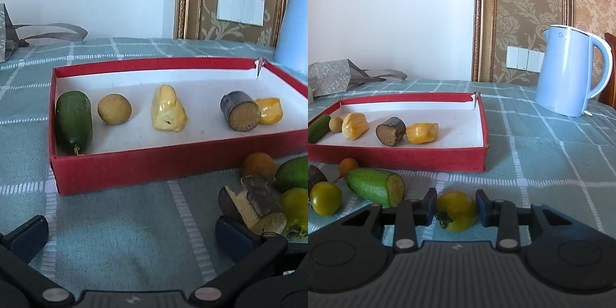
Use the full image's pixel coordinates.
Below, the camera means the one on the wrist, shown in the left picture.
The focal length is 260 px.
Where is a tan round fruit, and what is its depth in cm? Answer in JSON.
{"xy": [114, 110], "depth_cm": 23.5}
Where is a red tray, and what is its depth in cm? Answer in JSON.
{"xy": [170, 165], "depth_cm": 18.3}
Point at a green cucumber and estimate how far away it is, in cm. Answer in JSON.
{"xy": [74, 122], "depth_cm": 20.0}
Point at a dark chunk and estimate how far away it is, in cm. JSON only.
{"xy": [241, 111], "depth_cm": 23.6}
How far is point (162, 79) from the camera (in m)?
0.340
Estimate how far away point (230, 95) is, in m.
0.252
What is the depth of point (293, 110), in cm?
29.8
